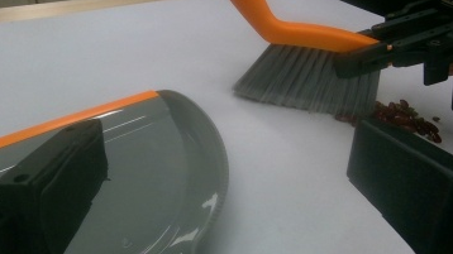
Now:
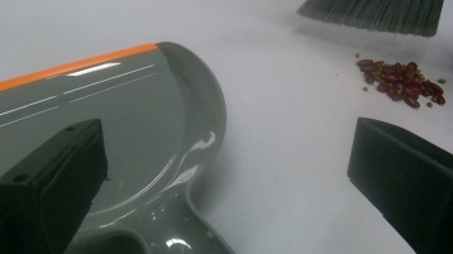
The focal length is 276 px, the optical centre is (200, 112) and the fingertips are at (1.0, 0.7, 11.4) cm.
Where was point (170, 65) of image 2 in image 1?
[171, 112]
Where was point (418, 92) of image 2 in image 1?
[413, 131]
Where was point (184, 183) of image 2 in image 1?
[189, 242]
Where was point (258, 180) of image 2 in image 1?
[262, 232]
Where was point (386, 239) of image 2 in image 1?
out of view
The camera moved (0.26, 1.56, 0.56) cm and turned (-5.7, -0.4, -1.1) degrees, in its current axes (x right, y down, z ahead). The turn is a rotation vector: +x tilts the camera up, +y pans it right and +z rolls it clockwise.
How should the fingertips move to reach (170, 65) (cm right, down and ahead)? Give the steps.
Same point in image 1: (171, 112)
Lens distortion: small
Corrected for the turn = (171, 112) rotated by (5.7, 0.4, 1.1) degrees = (173, 84)
Shift in y = 84 − 65 = 19 px
Pixels from centre = 84 − 112 = -28 px
Depth = (focal length × move down − pixels from centre × move ahead) / shift = (276 × 1.56 − (-28) × 0.56) / 19 = (430.56 − (-15.68)) / 19 = 446.24 / 19 = 23.5 cm
Right of the camera = (x − centre x) × depth / focal length = (170 − 200) × 23.5 / 276 = -2.6 cm
Down from the camera = (y − centre y) × depth / focal length = (65 − 112) × 23.5 / 276 = -4.0 cm
From the fingertips = (right, down, depth) − fingertips = (-2.6, -4.0, 23.5) − (1.0, 0.7, 11.4) = (-3.6, -4.7, 12.1) cm
If I closed now, would that point be between the fingertips? no
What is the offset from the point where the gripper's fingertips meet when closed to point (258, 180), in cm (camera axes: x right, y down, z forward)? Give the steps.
Same point in image 1: (262, 232)
Lens distortion: small
Corrected for the turn = (262, 232) rotated by (5.7, 0.4, 1.1) degrees = (260, 202)
Shift in y = 202 − 180 = 22 px
Pixels from centre = 202 − 112 = 90 px
Depth = (focal length × move down − pixels from centre × move ahead) / shift = (276 × 1.56 − 90 × 0.56) / 22 = (430.56 − 50.4) / 22 = 380.16 / 22 = 17.3 cm
Right of the camera = (x − centre x) × depth / focal length = (258 − 200) × 17.3 / 276 = 3.6 cm
Down from the camera = (y − centre y) × depth / focal length = (180 − 112) × 17.3 / 276 = 4.3 cm
From the fingertips = (right, down, depth) − fingertips = (3.6, 4.3, 17.3) − (1.0, 0.7, 11.4) = (2.6, 3.6, 5.9) cm
If I closed now, would that point be between the fingertips? no
